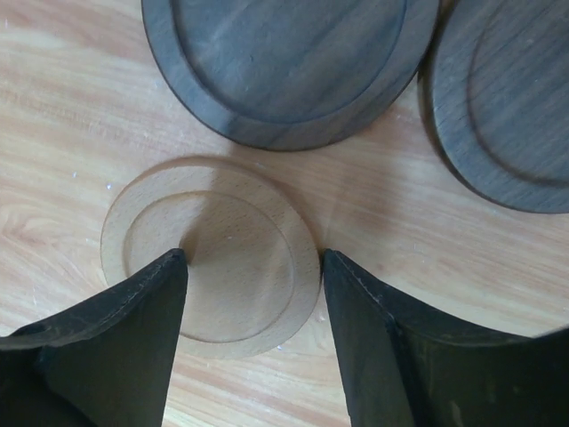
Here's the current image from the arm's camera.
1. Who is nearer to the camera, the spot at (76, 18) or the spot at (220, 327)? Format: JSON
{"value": "spot at (76, 18)"}
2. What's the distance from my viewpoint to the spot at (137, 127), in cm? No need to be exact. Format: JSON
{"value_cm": 14}
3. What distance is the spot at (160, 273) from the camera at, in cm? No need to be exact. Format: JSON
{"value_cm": 11}
